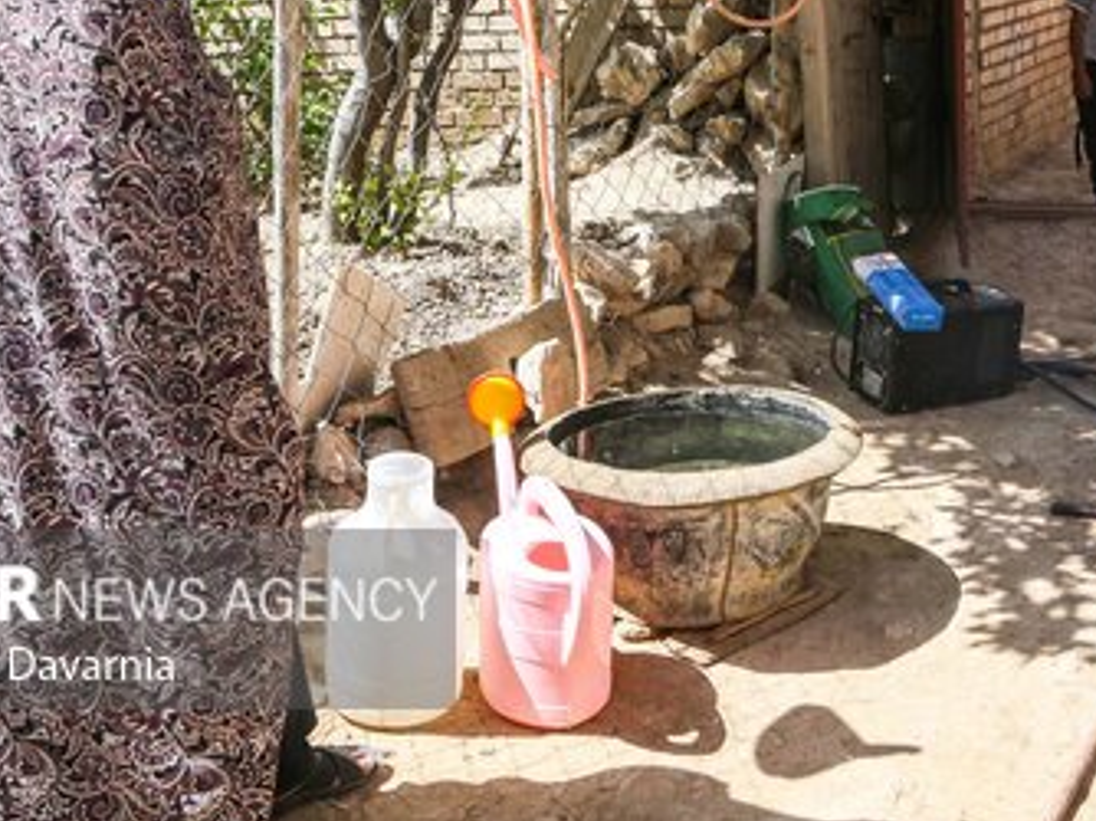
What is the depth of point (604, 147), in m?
7.027
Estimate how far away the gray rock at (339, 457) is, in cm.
437.5
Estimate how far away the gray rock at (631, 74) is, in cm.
700.0
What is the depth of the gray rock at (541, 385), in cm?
484.8
